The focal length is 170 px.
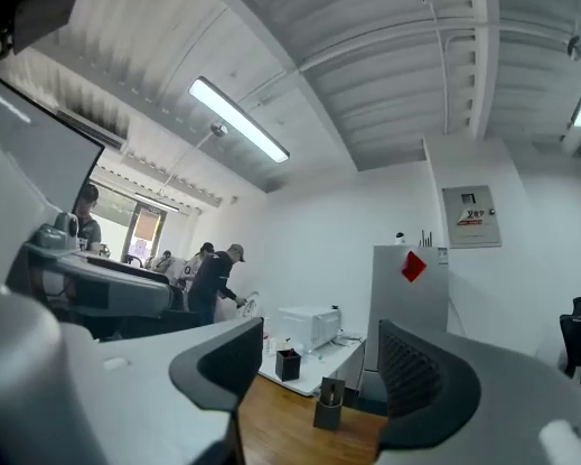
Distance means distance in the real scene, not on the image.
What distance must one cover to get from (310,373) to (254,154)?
2.55 m

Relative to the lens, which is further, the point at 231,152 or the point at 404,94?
the point at 231,152

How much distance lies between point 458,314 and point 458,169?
127.3 centimetres

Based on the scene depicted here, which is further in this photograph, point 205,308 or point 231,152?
point 231,152

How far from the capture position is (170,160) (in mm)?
2717

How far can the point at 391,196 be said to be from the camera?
1608 millimetres

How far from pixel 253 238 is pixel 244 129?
1738 millimetres

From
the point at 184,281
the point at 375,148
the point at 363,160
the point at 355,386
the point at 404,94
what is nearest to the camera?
the point at 404,94

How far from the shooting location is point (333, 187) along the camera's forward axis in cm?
214.4

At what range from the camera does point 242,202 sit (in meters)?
3.48

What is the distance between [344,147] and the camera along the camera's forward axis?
5.522 ft

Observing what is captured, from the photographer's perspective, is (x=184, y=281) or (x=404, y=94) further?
(x=184, y=281)

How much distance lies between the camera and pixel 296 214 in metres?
2.39

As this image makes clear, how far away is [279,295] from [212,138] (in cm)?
230.0

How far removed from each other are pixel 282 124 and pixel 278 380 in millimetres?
2204

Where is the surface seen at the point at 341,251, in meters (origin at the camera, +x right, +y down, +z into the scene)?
(0.559, 0.208, 1.776)

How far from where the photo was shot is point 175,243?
475.0cm

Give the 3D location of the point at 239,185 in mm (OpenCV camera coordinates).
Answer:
(-1019, -918, 3274)

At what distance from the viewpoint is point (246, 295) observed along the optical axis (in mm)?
2506

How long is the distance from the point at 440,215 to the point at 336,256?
1.11 meters

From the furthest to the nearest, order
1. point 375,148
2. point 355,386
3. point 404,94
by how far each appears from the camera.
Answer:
point 375,148, point 355,386, point 404,94

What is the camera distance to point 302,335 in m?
0.94

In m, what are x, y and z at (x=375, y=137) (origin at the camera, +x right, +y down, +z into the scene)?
(0.930, -1.101, 1.633)
